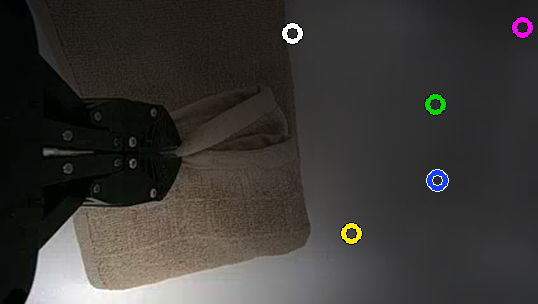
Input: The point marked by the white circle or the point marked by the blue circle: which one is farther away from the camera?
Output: The point marked by the blue circle
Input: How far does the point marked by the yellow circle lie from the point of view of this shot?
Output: 31.3 centimeters
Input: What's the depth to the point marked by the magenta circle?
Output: 31.9 centimeters
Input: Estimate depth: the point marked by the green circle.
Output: 30.8 centimeters
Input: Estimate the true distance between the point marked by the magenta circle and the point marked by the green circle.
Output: 14.1 centimeters
